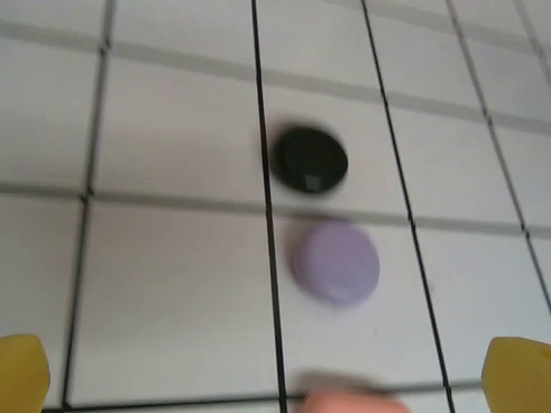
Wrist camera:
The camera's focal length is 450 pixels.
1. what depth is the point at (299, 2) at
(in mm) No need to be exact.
346 mm.
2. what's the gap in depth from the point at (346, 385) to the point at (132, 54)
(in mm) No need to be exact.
37 mm.
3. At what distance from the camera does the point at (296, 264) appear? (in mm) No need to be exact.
243 mm.
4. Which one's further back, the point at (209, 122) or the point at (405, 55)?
The point at (405, 55).
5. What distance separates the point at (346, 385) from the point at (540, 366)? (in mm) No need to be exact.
170 mm.
